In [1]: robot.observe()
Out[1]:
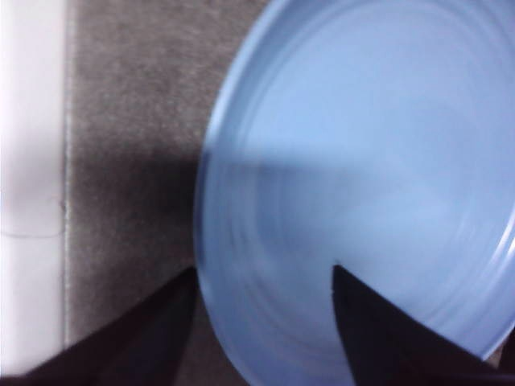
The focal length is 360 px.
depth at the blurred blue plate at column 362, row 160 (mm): 147
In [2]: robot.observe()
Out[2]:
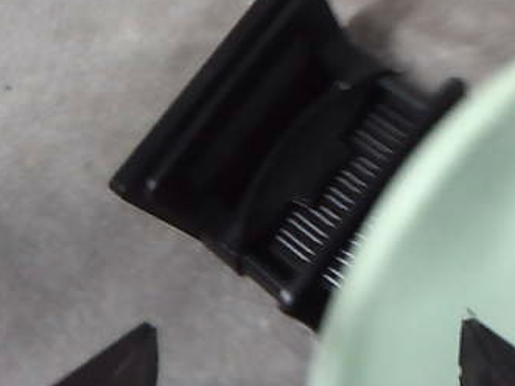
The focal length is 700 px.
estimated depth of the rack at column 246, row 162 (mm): 302
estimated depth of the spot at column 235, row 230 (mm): 302
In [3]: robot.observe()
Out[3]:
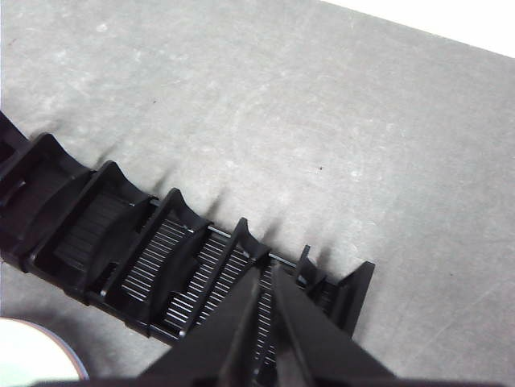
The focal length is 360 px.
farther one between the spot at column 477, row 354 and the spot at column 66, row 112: spot at column 66, row 112
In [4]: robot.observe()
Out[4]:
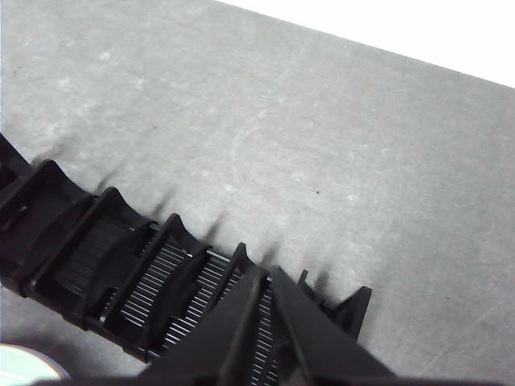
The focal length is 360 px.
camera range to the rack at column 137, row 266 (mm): 296
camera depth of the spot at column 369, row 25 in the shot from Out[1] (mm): 132
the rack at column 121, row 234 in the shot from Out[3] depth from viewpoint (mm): 347
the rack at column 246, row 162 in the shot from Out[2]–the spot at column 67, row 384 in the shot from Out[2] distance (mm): 207
